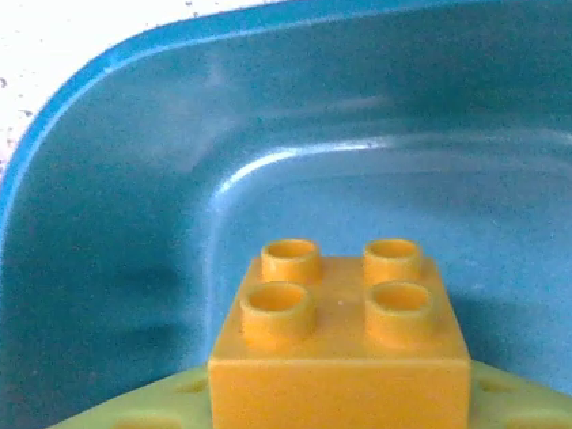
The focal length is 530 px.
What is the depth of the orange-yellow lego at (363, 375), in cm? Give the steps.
True span ~ 3.1 cm
Opposite edges: (208, 375), (472, 375)
Apparent span = 472 - 208 = 264 px
Distance = focal length * true span / apparent span = 530 * 3.1 / 264 = 6.2 cm
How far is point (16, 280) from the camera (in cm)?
11.6
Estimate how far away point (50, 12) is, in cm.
19.9
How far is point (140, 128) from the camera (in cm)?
12.5
